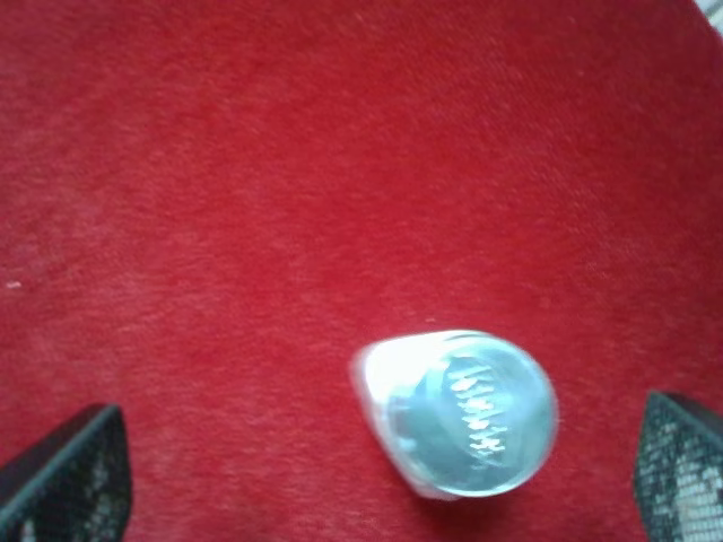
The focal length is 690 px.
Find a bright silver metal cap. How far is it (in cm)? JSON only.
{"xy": [460, 405], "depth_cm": 13.4}
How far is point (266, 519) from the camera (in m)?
0.209
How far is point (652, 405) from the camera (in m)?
0.116
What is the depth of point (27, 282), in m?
0.213
